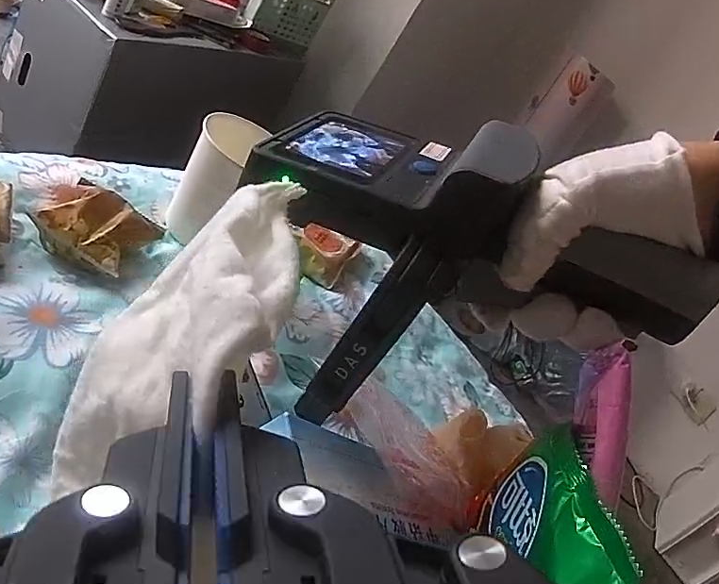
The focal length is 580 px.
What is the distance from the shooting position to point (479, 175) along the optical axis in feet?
0.68

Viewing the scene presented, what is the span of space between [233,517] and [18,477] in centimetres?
18.5

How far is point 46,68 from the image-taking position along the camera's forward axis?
94.1 cm

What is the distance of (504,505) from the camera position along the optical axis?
25.9 cm

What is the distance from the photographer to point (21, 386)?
0.23 metres

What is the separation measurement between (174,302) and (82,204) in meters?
0.23

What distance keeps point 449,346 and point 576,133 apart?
1289 millimetres

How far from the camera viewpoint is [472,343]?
1641mm

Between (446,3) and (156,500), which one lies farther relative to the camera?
(446,3)

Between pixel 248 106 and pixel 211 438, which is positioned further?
pixel 248 106

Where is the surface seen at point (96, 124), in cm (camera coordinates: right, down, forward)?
(-46.6, -30.5, 93.6)

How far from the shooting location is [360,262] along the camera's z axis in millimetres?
522

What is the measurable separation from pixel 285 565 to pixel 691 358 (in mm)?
1904

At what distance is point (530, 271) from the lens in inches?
8.60

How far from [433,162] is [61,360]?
202 mm

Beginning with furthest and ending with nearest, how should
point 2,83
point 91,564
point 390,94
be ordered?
point 390,94 > point 2,83 > point 91,564

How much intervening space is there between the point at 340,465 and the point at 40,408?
142mm

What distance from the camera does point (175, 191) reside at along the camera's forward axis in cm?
43.5

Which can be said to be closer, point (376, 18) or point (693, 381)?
point (376, 18)

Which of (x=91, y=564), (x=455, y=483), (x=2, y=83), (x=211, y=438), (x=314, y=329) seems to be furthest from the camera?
(x=2, y=83)

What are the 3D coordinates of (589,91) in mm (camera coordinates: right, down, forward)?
(661, -521, 1447)

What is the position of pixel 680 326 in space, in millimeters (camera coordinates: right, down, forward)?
(147, 18, 233)

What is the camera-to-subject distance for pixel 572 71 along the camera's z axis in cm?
145.3
